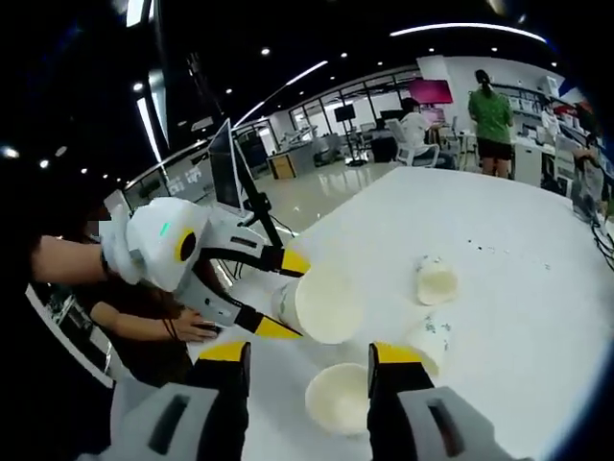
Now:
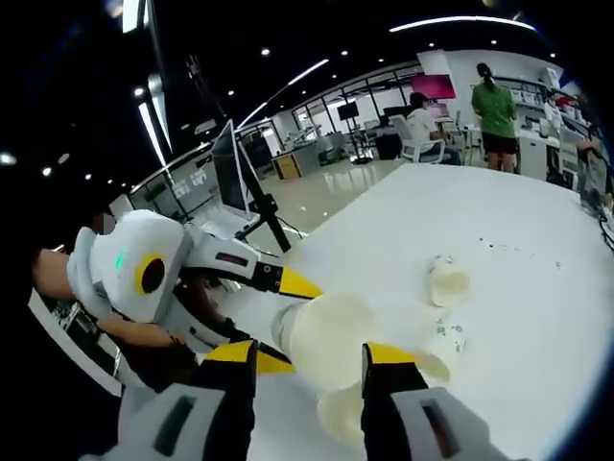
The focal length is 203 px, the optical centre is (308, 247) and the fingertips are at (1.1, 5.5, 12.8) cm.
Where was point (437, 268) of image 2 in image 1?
[425, 267]
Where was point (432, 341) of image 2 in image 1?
[421, 338]
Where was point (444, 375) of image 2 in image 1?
[434, 371]
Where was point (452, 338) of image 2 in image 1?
[441, 336]
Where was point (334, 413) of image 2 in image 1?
[321, 399]
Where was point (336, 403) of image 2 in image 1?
[323, 388]
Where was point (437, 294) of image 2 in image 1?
[425, 293]
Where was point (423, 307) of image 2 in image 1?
[411, 305]
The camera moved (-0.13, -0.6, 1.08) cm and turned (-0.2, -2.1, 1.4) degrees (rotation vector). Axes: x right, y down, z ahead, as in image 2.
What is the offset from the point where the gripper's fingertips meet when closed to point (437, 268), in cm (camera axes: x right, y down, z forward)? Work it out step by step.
Same point in image 1: (425, 267)
Lens distortion: too large to triangulate
Depth ≈ 28.0 cm
Right of the camera ≈ 21.2 cm
Down from the camera ≈ 3.4 cm
Offset = (right, down, depth) − fingertips = (21.2, 3.4, 28.0) − (1.1, 5.5, 12.8) = (20.1, -2.1, 15.2) cm
Between the fingers? no
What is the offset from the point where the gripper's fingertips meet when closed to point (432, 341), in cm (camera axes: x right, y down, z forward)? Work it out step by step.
Same point in image 1: (421, 338)
Lens distortion: too large to triangulate
Depth ≈ 18.8 cm
Right of the camera ≈ 14.7 cm
Down from the camera ≈ 11.1 cm
Offset = (right, down, depth) − fingertips = (14.7, 11.1, 18.8) − (1.1, 5.5, 12.8) = (13.6, 5.6, 6.0) cm
Between the fingers? no
